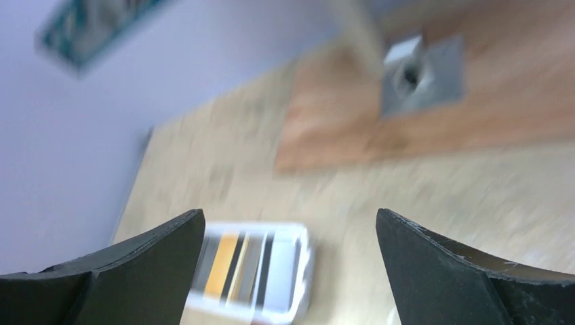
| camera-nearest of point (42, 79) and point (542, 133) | point (542, 133) |
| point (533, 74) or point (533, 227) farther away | point (533, 74) |
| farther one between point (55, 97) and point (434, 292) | point (55, 97) |
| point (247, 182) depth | 0.510 meters |
